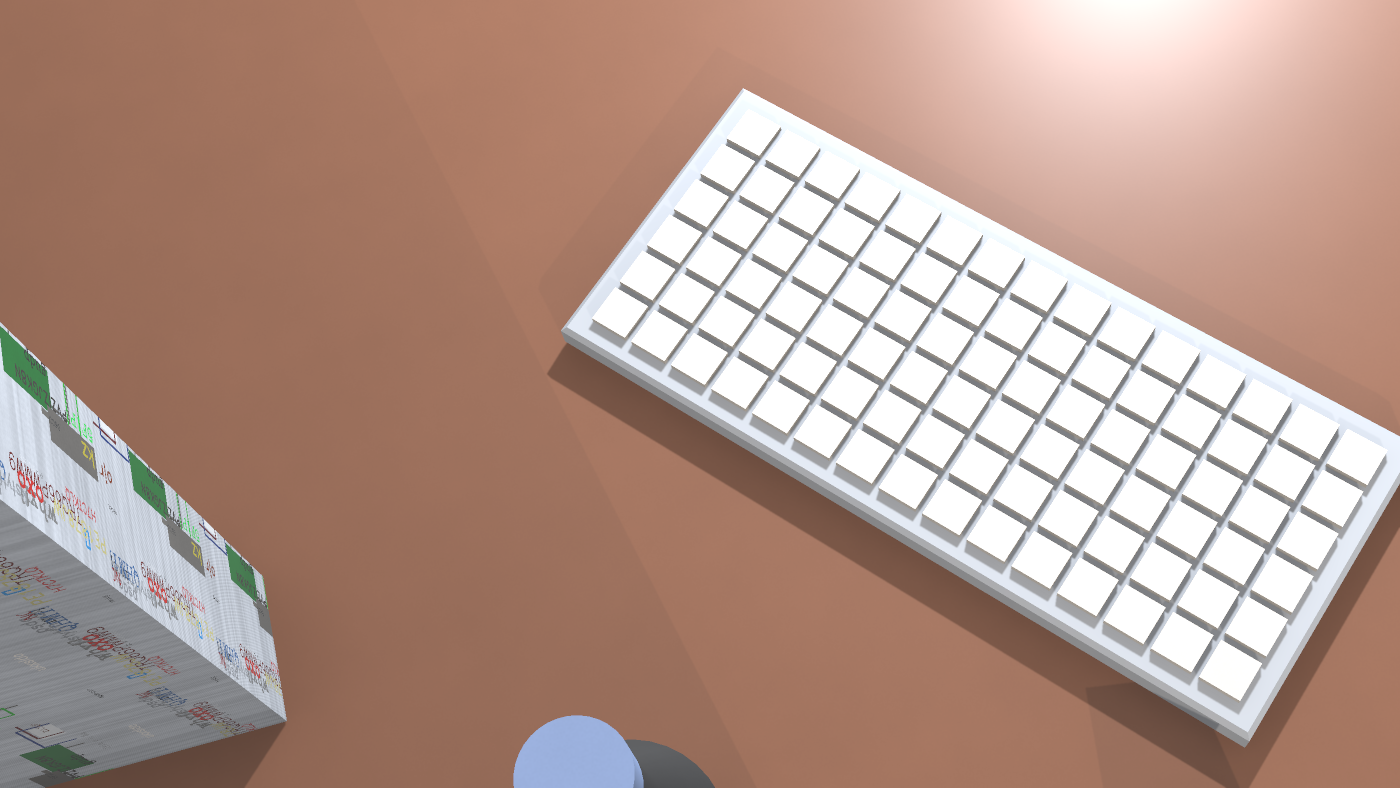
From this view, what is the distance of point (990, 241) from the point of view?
0.751 metres

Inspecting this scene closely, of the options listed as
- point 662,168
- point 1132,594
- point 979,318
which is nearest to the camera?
point 1132,594

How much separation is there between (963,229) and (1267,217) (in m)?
0.122

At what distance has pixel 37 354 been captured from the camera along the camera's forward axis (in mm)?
795

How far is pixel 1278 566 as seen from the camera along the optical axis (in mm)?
689

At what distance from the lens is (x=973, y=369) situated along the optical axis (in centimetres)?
73.1

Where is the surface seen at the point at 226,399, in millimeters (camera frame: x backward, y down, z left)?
(-778, 2, 192)

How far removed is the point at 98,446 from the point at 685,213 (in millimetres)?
270

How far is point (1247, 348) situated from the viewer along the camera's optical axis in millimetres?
741

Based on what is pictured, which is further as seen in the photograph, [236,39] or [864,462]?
[236,39]

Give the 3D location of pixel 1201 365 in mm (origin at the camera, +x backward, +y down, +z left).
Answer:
(-722, -11, -189)

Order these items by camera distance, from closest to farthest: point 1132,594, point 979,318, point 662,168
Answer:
point 1132,594, point 979,318, point 662,168

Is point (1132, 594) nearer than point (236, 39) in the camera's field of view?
Yes

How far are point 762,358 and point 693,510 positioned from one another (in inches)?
2.53

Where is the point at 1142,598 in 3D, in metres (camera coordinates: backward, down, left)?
(-0.689, 0.073, -0.159)

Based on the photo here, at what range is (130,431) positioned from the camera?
776 millimetres

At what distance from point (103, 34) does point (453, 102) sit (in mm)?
167

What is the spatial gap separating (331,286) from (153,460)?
0.329ft

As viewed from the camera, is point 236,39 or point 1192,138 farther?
point 236,39

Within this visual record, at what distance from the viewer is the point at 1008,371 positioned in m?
0.732

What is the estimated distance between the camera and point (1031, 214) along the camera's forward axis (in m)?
0.773

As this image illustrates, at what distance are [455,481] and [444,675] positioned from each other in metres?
0.078

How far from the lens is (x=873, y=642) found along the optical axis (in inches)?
27.98
